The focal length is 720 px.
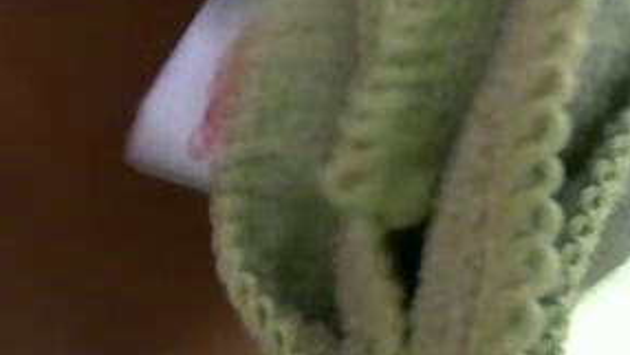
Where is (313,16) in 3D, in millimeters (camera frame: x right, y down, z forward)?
(0, -21, 99)

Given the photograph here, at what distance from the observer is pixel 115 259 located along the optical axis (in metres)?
0.105

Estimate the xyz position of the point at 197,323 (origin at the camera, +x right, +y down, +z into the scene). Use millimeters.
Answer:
(-18, 23, 115)

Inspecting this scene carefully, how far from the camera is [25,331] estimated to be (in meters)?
0.099

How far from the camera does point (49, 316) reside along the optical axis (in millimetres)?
101

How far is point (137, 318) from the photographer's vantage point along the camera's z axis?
109 millimetres

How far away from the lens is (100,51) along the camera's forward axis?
0.097 metres

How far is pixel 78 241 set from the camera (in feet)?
0.330

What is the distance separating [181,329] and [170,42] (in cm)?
4.3

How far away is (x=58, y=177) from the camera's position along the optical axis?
0.319ft

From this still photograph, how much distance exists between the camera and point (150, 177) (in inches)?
4.13

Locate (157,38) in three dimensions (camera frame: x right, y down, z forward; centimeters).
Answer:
(-2.0, -1.8, 10.1)

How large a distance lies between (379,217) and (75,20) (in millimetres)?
44

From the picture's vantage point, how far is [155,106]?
0.337 feet
